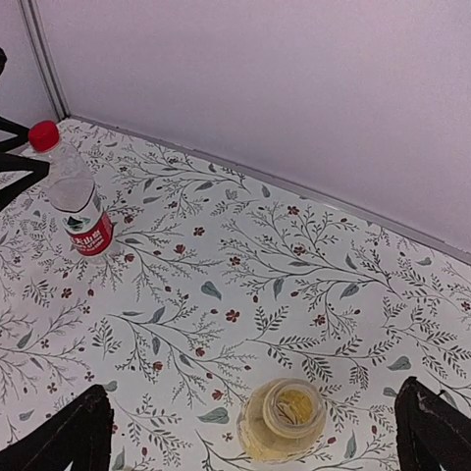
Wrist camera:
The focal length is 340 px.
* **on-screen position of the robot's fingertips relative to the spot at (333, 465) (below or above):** Above
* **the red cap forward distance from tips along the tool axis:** 231 mm
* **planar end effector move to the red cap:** Left by 202 mm, up by 57 mm
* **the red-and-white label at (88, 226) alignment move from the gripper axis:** Left by 194 mm, down by 64 mm
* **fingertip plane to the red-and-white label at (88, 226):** 282 mm
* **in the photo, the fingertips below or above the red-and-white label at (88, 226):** Below
